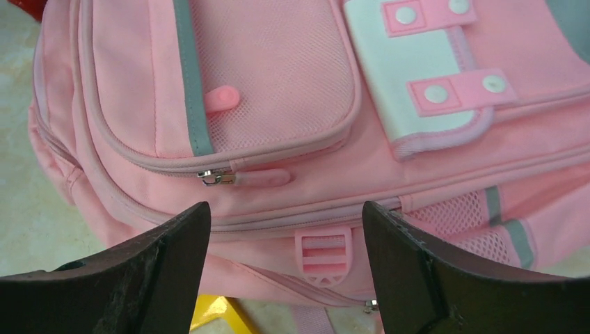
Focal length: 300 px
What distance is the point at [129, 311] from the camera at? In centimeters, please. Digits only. 7.3
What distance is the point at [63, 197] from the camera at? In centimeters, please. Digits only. 26.2
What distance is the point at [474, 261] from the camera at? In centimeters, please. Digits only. 8.3
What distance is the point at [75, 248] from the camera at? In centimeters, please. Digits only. 25.8
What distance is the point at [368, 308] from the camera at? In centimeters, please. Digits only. 22.1
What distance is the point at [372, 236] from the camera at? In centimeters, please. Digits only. 13.3
